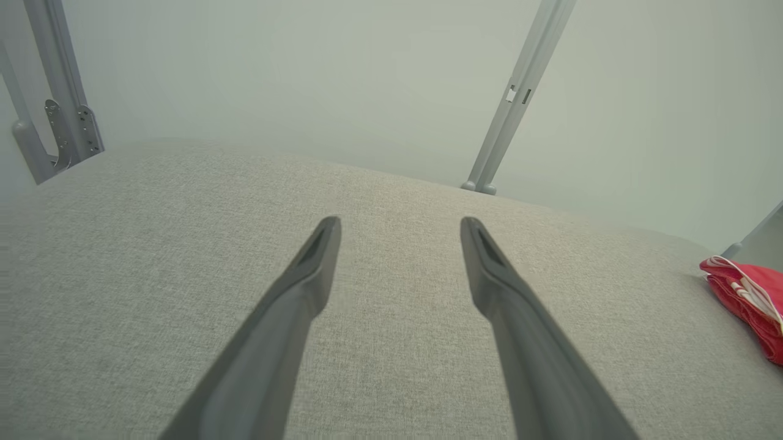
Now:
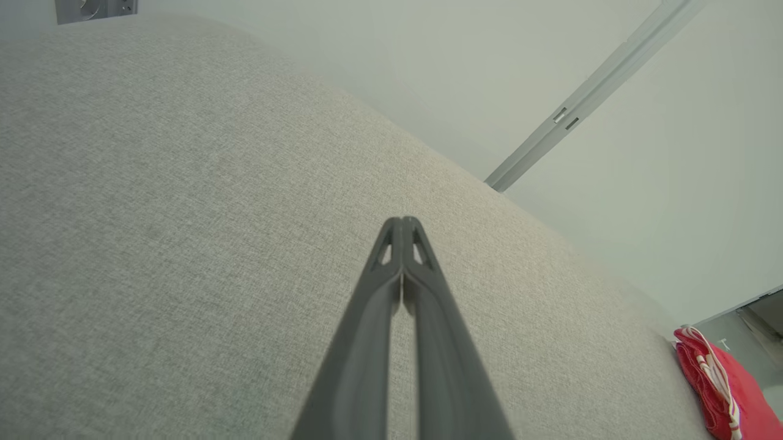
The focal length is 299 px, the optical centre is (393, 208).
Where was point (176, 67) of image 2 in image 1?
[115, 199]
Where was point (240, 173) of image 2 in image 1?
[181, 279]
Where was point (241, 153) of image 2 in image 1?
[182, 258]
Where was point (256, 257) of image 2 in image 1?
[204, 356]
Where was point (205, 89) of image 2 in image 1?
[143, 210]
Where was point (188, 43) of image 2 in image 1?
[126, 171]
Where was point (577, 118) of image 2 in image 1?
[530, 90]
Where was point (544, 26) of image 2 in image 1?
[458, 22]
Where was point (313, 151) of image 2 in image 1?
[254, 229]
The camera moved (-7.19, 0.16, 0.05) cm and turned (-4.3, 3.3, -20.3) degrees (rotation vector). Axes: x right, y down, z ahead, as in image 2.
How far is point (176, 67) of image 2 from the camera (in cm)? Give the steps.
Same point in image 1: (115, 199)
Lens distortion: too large to triangulate
Depth by eye ≈ 26.5 cm
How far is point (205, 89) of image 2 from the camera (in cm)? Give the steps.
Same point in image 1: (143, 210)
Lens distortion: too large to triangulate
Depth by eye ≈ 26.3 cm
